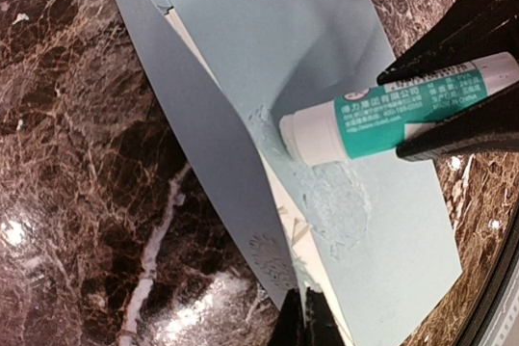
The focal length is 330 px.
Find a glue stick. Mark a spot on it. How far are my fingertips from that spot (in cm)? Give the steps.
Where the fingertips would meet: at (305, 300), depth ≈ 9.2 cm
Glue stick: at (369, 121), depth ≈ 10.6 cm
Ahead = object depth - fingertip depth = 10.6 - 9.2 = 1.4 cm
Right of the fingertips ≈ 2.1 cm
Down from the fingertips ≈ -5.5 cm
Straight-line distance = √(ahead² + right² + down²) = √(1.4² + 2.1² + (-5.5)²) = 6.1 cm
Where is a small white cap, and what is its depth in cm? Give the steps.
Location: (309, 131)
Edges: (304, 108), (318, 164)
Apparent span = √((318 - 304)² + (164 - 108)²) = 58 px
Actual span ≈ 2.0 cm
Distance = focal length · actual span / apparent span = 330 · 2.0 / 58 = 11.4 cm
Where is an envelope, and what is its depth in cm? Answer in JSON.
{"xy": [249, 37], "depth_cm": 12.1}
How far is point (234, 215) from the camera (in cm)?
10.7
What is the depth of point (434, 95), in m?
0.10
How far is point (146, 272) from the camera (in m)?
0.10
